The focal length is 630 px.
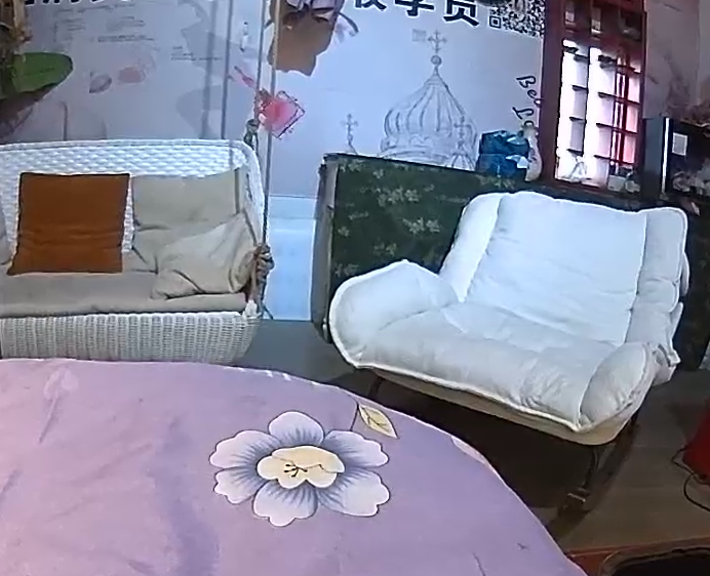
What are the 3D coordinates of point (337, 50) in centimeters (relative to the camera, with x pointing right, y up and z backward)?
(-5.4, 104.9, -263.8)

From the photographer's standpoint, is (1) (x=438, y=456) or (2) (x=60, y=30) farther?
(2) (x=60, y=30)

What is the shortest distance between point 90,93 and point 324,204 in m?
1.123

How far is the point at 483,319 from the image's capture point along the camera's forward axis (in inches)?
64.44

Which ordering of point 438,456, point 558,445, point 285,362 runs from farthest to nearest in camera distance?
point 285,362, point 558,445, point 438,456

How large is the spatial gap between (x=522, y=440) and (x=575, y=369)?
436mm

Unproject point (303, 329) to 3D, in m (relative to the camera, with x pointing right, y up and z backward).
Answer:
(-0.212, -0.171, -2.590)

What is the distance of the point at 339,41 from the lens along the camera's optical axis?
263.1 centimetres

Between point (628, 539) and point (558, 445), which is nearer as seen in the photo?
point (628, 539)

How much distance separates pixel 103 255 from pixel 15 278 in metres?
0.277

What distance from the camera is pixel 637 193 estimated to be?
278.4 cm

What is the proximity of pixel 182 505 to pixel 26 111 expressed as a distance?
102.21 inches

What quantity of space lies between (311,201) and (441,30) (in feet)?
3.281

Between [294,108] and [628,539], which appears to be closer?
[628,539]

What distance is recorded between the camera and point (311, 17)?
2394mm

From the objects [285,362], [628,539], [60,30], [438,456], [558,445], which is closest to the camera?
[438,456]

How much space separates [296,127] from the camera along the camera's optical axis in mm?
2679

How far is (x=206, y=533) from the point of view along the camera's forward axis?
1.243ft

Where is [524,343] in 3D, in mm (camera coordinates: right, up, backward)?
(405, -122, -1464)

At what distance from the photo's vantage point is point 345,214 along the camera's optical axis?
238.9 cm

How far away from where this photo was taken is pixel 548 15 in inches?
107.56

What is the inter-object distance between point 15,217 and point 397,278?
1.225 m

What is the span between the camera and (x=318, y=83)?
2653 mm
